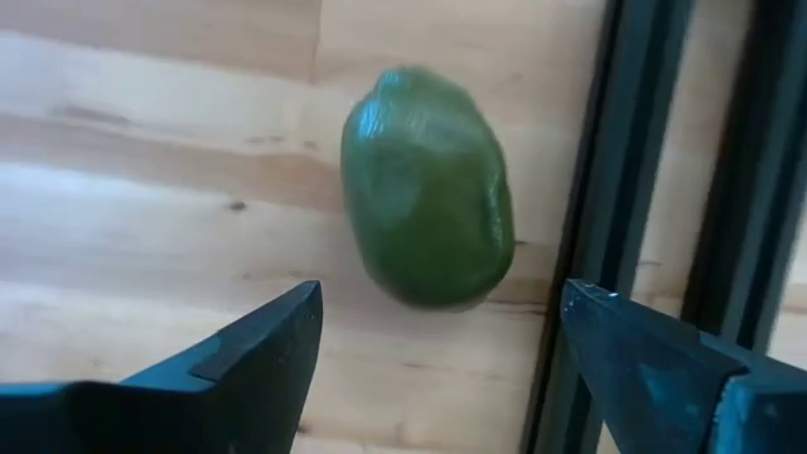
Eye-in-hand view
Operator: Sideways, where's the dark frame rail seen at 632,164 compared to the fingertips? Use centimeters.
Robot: right 6.5
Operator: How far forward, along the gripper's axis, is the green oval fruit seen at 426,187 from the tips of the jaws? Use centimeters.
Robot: 0.7
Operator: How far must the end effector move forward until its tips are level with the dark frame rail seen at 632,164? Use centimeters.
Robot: 4.3
